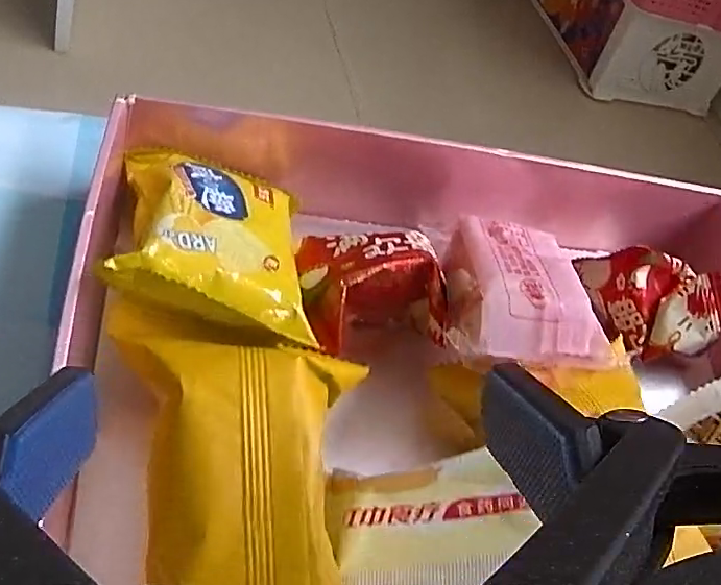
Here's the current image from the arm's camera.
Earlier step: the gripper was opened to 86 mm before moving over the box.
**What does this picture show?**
An open box of assorted wrapped snacks sits on a pale surface, with the dark jaws of a gripper reaching in from the bottom of the view.

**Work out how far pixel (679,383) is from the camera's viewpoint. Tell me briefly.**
Maybe 28 centimetres.

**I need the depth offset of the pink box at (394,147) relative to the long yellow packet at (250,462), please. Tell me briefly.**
By about 9 centimetres.

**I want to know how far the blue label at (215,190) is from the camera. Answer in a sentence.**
I'd say 24 centimetres.

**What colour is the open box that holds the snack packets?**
Pink

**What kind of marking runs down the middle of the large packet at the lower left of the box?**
Parallel vertical lines

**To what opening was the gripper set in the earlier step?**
The gripper was opened to 86 mm.

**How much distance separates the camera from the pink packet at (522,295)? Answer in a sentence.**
The depth is 22 centimetres.

